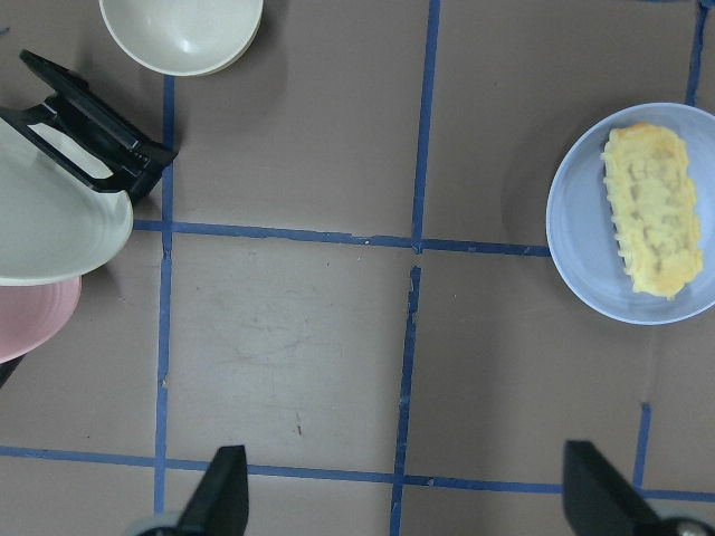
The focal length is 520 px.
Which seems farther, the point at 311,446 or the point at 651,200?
the point at 311,446

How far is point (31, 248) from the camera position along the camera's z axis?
0.392 meters

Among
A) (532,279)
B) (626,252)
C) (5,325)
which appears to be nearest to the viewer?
(5,325)

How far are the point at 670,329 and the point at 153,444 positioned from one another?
0.525m

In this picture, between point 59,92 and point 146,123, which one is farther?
point 146,123

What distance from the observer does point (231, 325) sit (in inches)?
19.95

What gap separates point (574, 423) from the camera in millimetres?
516

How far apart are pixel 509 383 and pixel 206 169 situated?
360mm

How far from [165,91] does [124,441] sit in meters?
0.347

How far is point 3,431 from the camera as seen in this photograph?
1.710 feet

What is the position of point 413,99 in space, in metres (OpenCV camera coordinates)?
(0.049, -0.158, 0.480)

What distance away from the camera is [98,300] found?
50.5 centimetres

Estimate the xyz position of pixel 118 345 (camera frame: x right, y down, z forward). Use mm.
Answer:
(-238, 74, 510)

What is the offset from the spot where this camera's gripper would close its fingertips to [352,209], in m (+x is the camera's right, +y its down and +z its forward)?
(-0.020, -0.115, 0.332)

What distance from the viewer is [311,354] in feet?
1.671

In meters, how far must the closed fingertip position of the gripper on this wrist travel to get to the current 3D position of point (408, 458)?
0.386

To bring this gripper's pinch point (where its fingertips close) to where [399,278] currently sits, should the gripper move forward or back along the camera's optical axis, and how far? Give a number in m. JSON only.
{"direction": "forward", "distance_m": 0.340}

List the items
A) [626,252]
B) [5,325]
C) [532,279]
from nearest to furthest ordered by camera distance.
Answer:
[5,325] < [626,252] < [532,279]

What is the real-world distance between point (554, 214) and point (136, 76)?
16.00 inches

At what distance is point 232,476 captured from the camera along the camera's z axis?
0.133 m

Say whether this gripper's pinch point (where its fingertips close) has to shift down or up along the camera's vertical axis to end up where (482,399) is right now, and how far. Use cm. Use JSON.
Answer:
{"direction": "down", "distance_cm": 7.1}

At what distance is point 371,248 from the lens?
1.629ft

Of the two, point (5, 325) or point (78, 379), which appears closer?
point (5, 325)

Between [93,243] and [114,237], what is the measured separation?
0.67 inches

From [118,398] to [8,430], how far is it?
0.120 metres

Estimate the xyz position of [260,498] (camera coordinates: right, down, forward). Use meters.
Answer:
(-0.101, 0.233, 0.528)

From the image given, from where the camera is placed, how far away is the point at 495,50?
47.4cm
